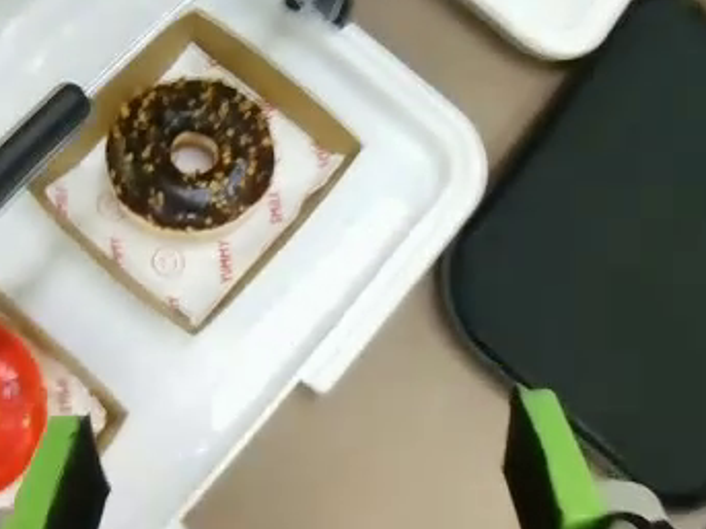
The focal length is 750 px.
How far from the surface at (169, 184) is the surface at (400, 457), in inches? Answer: about 7.8 inches
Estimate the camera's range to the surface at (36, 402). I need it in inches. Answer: about 13.6 inches
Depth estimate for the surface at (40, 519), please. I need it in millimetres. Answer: about 104 millimetres
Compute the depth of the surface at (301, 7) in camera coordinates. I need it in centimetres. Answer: about 40.6 centimetres
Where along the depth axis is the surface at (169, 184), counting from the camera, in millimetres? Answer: about 384 millimetres
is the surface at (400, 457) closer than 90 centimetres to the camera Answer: yes
